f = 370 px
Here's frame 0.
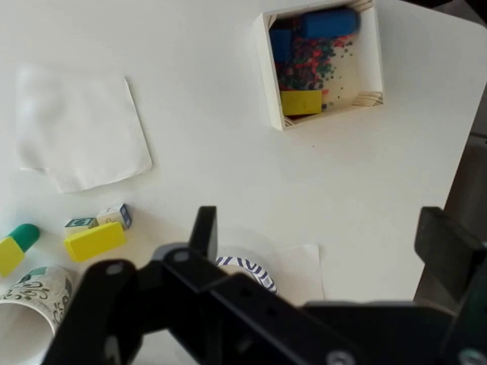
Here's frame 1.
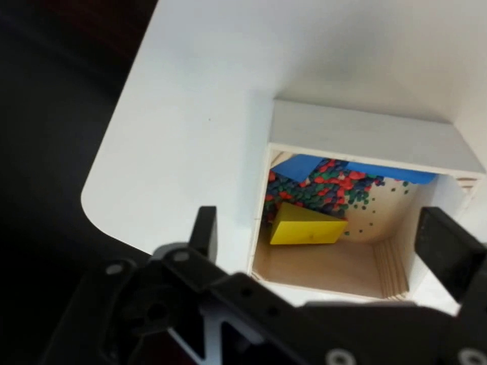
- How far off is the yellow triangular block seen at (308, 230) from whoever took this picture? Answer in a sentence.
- That's 0.317 meters.
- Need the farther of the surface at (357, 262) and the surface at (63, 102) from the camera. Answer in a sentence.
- My answer is the surface at (63, 102).
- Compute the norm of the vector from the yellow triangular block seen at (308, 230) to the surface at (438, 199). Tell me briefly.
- Estimated: 0.102 meters.
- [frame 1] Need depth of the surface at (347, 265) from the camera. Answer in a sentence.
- The depth is 0.325 meters.
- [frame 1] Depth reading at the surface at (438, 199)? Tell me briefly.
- 0.267 meters or so.
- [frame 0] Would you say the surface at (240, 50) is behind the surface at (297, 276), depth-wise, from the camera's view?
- no
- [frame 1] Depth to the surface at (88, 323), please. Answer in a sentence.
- That's 0.087 meters.
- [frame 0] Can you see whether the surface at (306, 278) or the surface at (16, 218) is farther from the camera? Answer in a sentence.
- The surface at (306, 278) is deeper.
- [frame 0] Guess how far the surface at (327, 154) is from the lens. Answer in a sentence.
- That's 0.527 meters.
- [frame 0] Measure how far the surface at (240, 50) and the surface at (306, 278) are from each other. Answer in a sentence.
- That's roughly 0.345 meters.
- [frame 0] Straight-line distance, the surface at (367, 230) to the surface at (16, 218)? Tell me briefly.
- Around 0.487 meters.
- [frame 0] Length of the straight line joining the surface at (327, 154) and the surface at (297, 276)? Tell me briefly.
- Roughly 0.189 meters.
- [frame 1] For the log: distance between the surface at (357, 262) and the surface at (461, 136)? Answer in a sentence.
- I'd say 0.135 meters.
